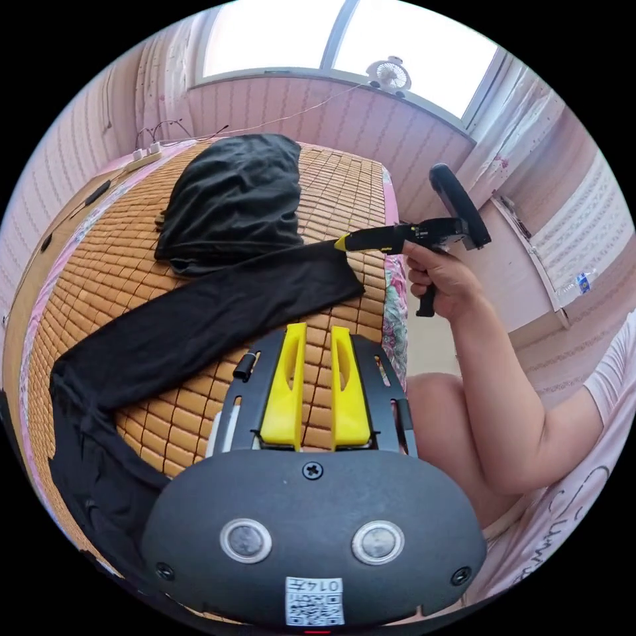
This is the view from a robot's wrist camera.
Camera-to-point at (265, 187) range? 25.5 cm
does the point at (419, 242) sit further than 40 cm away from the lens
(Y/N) N
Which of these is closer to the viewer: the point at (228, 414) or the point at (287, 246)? the point at (228, 414)
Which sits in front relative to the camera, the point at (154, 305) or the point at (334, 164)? the point at (154, 305)
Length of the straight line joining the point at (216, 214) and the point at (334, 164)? 38.7 cm
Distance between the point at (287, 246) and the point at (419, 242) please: 18.5 cm
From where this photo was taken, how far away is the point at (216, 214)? 23.0 cm
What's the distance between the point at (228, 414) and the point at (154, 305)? 25.0 cm
